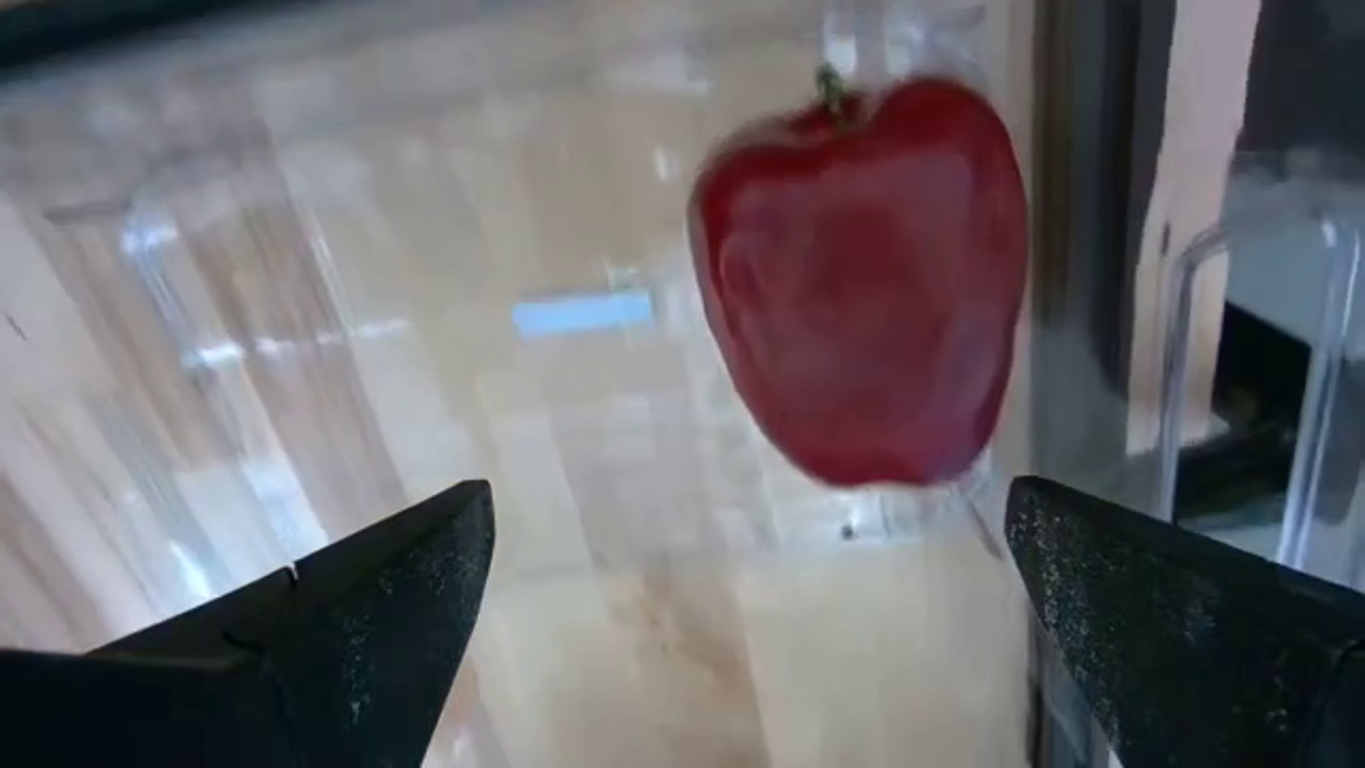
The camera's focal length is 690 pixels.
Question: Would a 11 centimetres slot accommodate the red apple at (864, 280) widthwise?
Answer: yes

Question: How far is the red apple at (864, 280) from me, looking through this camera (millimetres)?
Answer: 125 millimetres

